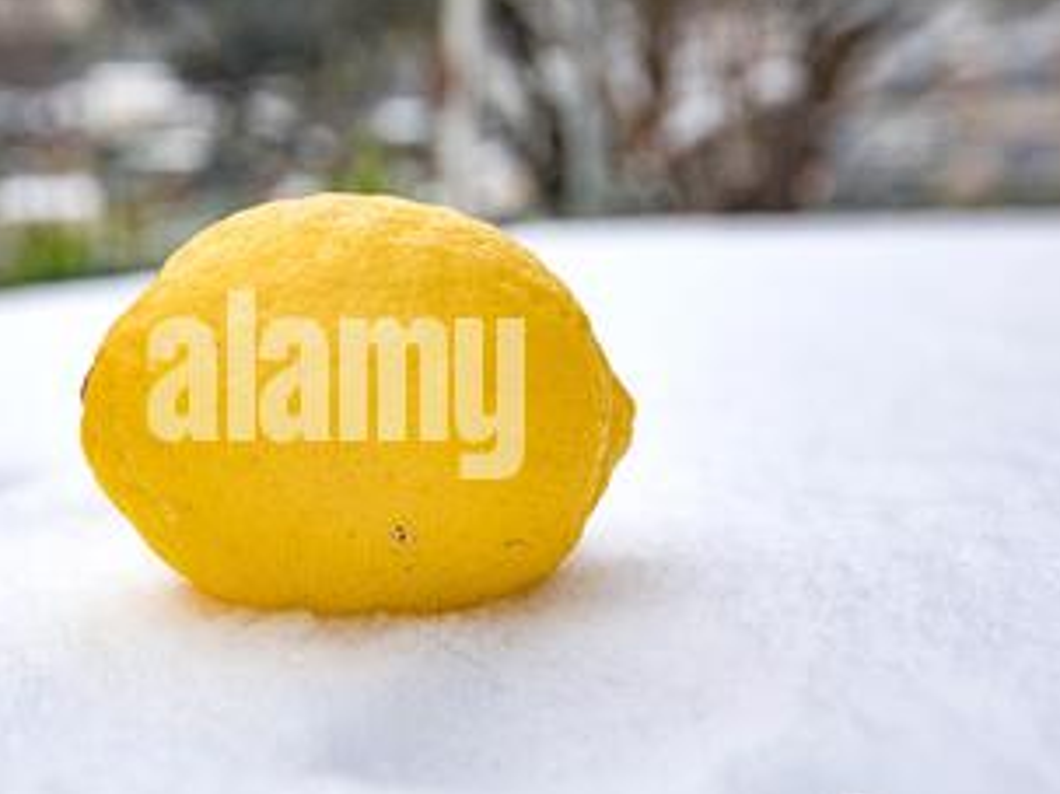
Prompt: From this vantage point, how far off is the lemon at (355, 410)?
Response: 36.9 cm

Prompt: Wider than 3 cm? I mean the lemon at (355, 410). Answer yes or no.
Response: Yes

